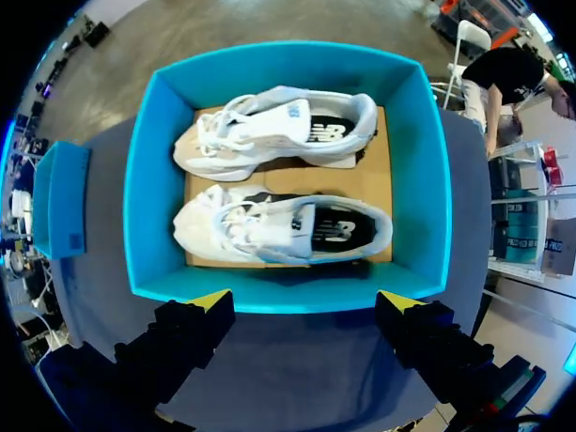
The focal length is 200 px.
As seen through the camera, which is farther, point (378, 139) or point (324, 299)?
point (378, 139)

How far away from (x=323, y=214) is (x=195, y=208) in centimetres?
16.7

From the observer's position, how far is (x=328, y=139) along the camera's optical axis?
260 millimetres

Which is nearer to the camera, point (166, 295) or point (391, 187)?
point (166, 295)

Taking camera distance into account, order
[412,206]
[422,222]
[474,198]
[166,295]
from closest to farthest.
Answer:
[166,295] → [422,222] → [412,206] → [474,198]

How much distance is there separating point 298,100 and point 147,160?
20.8 centimetres

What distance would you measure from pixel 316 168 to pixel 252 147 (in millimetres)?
126

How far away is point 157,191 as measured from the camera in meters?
0.234

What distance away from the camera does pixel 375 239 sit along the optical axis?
19.2 cm

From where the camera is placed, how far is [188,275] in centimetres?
25.5

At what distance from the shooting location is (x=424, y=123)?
0.616ft

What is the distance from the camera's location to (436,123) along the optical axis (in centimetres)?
16.4

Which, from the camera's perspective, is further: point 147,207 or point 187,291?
point 147,207

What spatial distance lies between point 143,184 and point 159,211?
0.051 metres

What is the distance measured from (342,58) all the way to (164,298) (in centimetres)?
35.6

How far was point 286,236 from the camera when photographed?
0.645ft

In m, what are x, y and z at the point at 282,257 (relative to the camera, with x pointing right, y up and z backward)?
(-0.006, -0.041, -0.191)

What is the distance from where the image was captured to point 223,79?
231mm

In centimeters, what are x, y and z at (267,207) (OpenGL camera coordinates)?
(-2.2, 1.0, -21.1)

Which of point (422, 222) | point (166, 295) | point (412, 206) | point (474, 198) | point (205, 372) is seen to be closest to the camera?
point (166, 295)

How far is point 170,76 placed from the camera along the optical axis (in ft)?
0.637

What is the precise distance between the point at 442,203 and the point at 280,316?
0.296 meters

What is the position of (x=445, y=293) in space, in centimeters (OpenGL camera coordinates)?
(32.7, -16.2, -29.3)
